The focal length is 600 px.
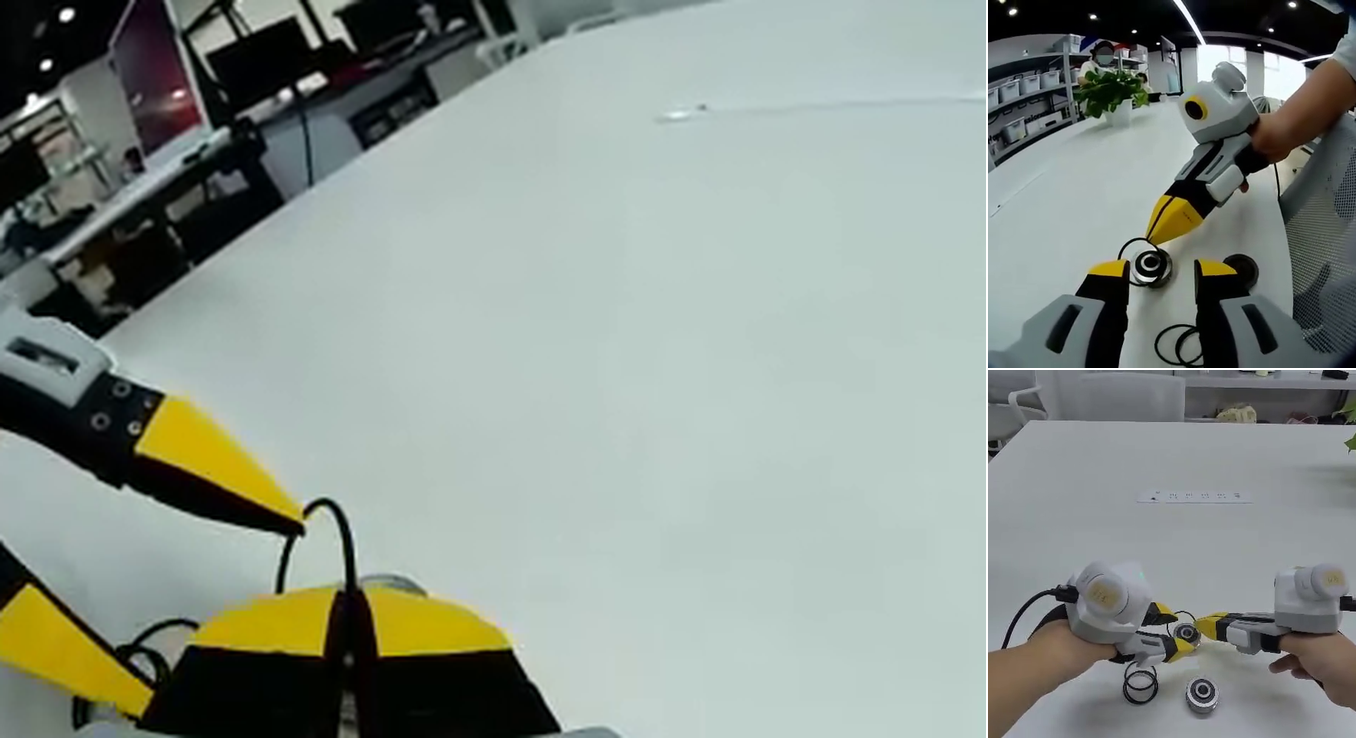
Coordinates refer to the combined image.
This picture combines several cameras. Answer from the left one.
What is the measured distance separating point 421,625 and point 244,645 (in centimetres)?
2.8

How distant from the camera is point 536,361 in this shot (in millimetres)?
244

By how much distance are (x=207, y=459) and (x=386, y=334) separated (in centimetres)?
17.6

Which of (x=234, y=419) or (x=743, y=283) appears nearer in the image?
(x=743, y=283)

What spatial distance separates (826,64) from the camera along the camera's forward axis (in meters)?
0.396

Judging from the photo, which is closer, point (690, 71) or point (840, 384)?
point (840, 384)

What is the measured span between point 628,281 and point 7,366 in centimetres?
24.2

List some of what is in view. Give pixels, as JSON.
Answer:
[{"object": "thin black ring", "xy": [304, 546]}]

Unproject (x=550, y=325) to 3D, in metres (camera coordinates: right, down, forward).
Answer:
(0.025, -0.018, 0.260)

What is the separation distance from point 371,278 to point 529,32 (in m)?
2.129

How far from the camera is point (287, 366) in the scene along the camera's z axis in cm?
31.4

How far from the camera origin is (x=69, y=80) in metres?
3.392

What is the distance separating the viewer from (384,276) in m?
0.368

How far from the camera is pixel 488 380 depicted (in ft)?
0.800

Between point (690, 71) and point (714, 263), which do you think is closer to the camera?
point (714, 263)

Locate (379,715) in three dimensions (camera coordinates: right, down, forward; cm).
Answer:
(-1.2, 4.7, 6.9)

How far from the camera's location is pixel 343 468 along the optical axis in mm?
228

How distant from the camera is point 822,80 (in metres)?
0.371
